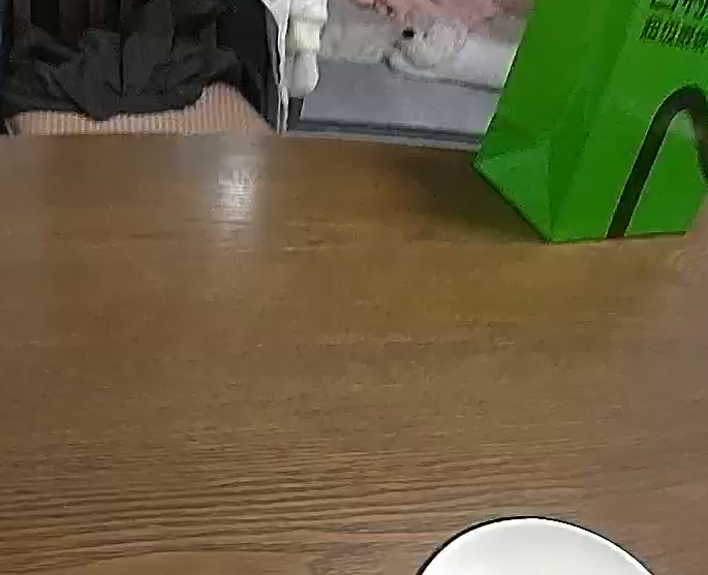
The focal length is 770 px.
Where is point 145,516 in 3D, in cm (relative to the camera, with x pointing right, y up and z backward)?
(-8.7, -9.4, -30.4)

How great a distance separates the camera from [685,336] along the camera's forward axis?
0.511 meters

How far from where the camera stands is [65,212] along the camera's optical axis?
0.454 m

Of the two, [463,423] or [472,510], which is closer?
[472,510]

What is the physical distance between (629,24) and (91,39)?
90.2 centimetres

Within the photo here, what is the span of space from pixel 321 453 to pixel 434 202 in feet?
0.847

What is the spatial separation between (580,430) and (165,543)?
0.767 ft

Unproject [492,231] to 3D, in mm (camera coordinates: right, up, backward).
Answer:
(98, 41, -547)

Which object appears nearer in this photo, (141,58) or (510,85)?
(510,85)

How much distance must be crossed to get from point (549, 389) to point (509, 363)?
2.8 centimetres

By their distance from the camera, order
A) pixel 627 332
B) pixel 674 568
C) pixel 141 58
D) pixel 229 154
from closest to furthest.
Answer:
pixel 674 568 < pixel 627 332 < pixel 229 154 < pixel 141 58

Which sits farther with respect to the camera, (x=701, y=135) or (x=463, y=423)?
(x=701, y=135)

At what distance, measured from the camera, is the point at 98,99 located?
42.06 inches

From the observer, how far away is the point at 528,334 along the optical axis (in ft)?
1.521

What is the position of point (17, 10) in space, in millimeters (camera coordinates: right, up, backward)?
(-512, 455, -1082)

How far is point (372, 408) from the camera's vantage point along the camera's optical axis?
385mm

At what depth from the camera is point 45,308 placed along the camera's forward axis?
387mm

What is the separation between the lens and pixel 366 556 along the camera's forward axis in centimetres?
31.5

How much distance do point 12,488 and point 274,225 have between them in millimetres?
245

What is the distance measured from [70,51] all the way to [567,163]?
2.795 feet

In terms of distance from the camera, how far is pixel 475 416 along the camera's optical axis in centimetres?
39.8

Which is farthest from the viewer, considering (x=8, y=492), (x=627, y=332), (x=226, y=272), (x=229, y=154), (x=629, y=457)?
(x=229, y=154)

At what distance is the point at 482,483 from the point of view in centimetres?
36.3
